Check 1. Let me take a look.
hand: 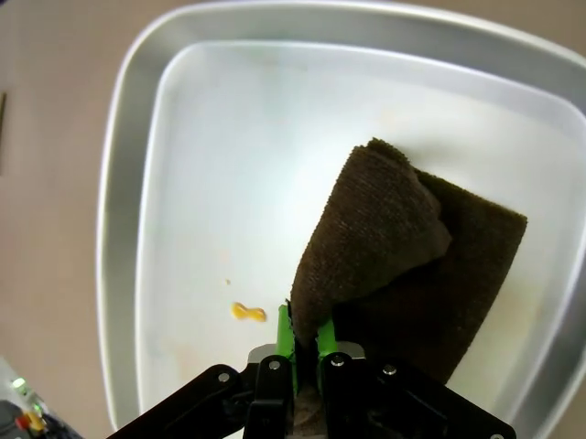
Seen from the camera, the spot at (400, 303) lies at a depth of 145 mm.
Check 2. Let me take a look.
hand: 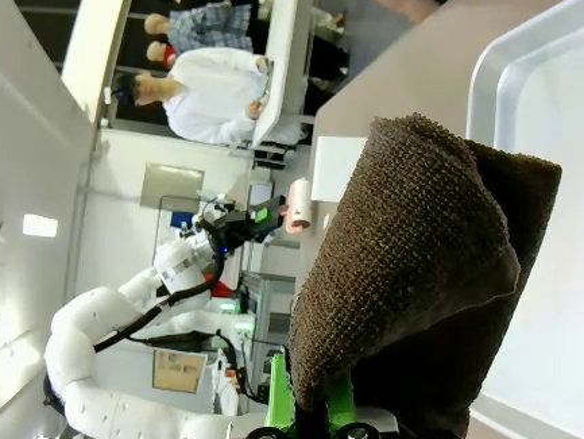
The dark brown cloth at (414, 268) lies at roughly 112 mm from the camera.
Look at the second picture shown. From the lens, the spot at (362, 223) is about 118 mm away.
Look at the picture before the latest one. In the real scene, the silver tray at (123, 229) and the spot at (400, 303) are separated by 174 mm, point to point.
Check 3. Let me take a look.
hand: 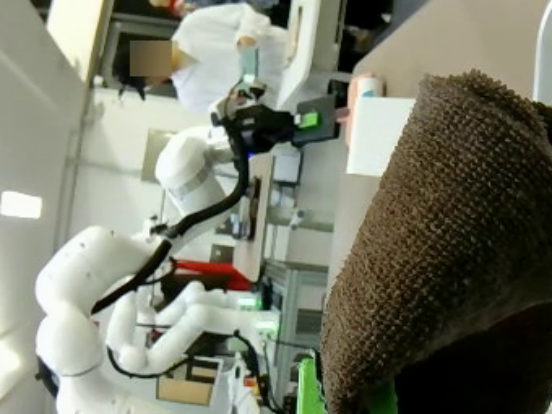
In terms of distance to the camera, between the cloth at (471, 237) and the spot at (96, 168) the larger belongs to the spot at (96, 168).
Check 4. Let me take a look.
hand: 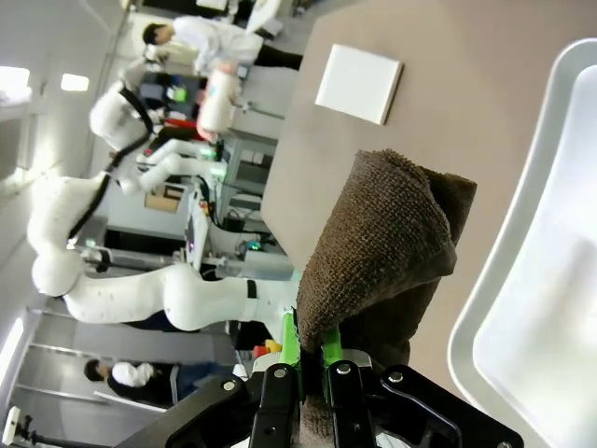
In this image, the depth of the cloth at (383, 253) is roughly 114 mm.
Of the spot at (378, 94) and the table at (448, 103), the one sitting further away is the spot at (378, 94).
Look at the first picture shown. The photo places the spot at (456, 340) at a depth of 145 mm.
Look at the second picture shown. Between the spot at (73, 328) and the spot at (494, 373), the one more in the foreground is the spot at (494, 373).
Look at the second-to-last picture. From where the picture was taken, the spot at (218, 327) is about 2450 mm away.
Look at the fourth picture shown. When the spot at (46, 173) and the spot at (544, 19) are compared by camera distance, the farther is the spot at (46, 173).
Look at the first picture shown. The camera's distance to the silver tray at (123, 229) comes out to 201 mm.
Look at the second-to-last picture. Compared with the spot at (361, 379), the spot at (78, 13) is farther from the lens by 5341 mm.
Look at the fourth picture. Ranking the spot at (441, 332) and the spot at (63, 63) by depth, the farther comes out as the spot at (63, 63).
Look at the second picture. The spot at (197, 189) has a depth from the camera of 5877 mm.
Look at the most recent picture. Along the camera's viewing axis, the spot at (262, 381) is 103 mm out.
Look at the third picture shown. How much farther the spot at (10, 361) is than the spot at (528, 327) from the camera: 4076 mm.
